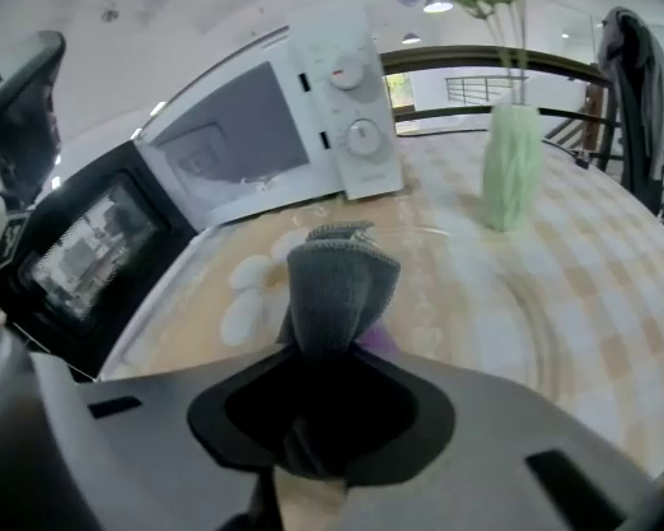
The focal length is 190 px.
In this image, the depth of the dark grey cloth at (341, 284) is roughly 3.5 inches.
From where the picture was taken, pixel (271, 177) is about 11.5 inches away.
In terms of distance to the camera, between pixel (327, 133) and pixel (186, 264) the larger belongs to pixel (186, 264).
Along the camera's viewing axis, pixel (338, 336) is 3.7 inches out.
